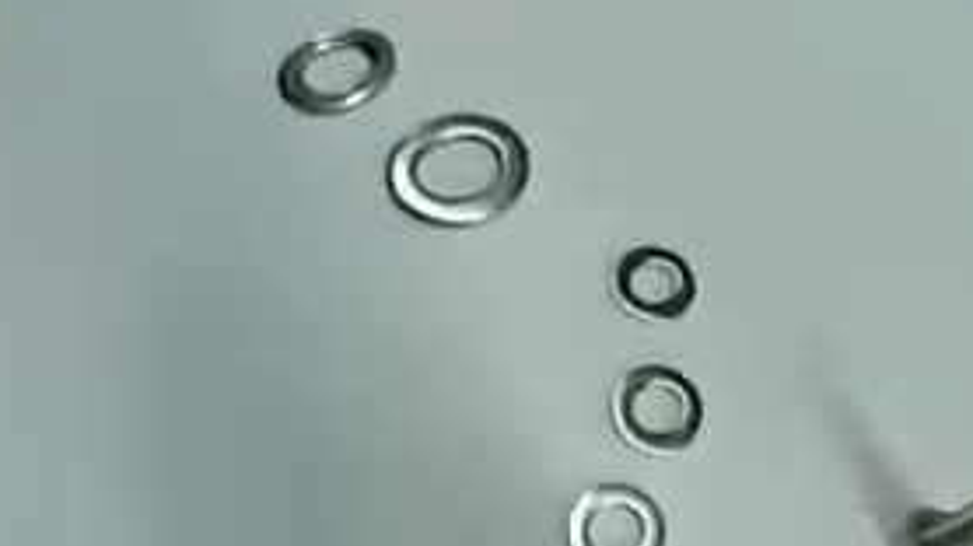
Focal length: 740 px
For the small round metal washer at <453, 131>, is its width over 8 cm?
[A] No [B] Yes
-> [A]
From the camera, how far is the small round metal washer at <453, 131>?
[A] 20 cm [B] 5 cm [C] 10 cm
-> [A]
